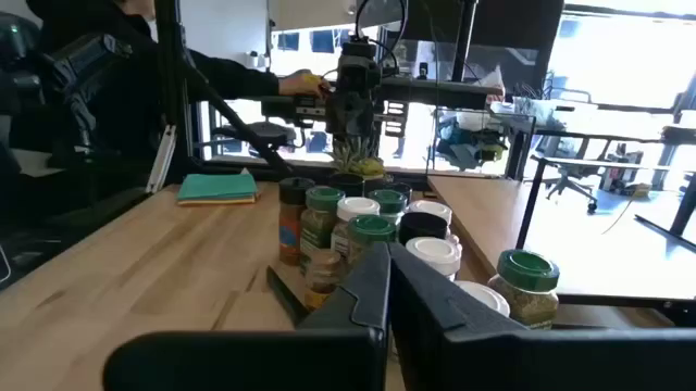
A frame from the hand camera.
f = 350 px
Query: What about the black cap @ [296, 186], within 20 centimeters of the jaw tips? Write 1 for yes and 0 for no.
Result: 0
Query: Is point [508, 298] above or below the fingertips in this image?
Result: below
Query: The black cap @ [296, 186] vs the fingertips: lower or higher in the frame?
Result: higher
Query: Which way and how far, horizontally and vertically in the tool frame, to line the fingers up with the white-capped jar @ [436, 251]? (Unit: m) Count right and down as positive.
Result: +0.054, +0.084
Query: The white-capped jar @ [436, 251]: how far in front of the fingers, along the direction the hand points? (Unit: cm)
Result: 15.1
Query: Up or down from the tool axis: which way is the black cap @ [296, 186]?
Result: down
